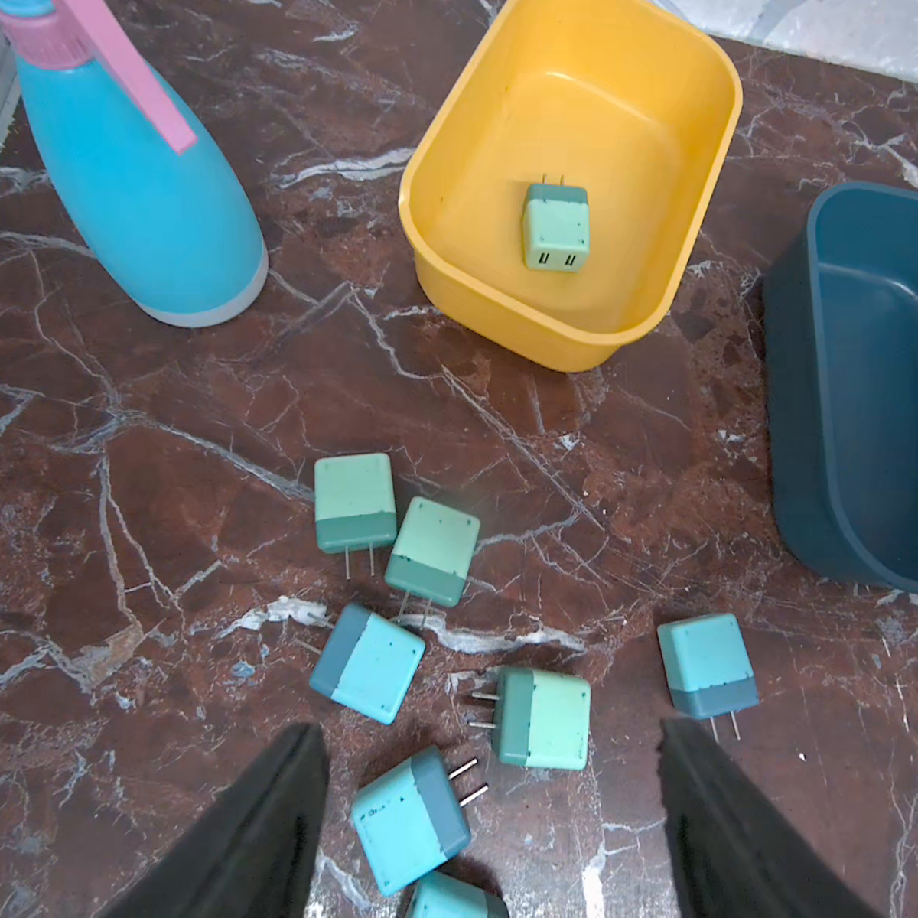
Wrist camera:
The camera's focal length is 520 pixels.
Compare the yellow bin at (x=597, y=97) and the smooth light-blue bottle: which one is closer to the gripper's fingertips? smooth light-blue bottle
What is the camera-frame offset (left/right, up/down, forward/back) of the teal plug at (x=557, y=205) relative to the yellow bin at (x=597, y=97)? (Unit: inches) left: 1.5, down: 4.2 and back: 2.4
